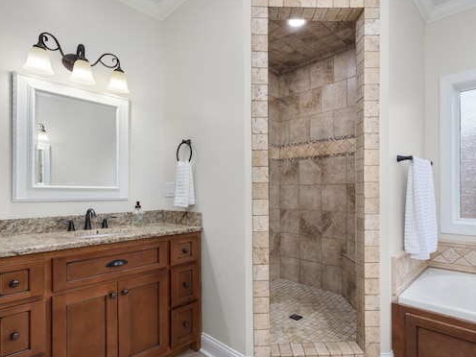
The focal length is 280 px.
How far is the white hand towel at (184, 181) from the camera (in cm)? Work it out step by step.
Endpoints: (184, 161), (184, 207)
Physical size ~ 34.3 cm
Size in pixels = 207 - 161 = 46 px
Depth = focal length * physical size / size in pixels = 280 * 34.3 / 46 = 208.8 cm
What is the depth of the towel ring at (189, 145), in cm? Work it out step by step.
Endpoints: (189, 138), (189, 162)
Physical size ~ 17.6 cm
Size in pixels = 162 - 138 = 24 px
Depth = focal length * physical size / size in pixels = 280 * 17.6 / 24 = 205.3 cm
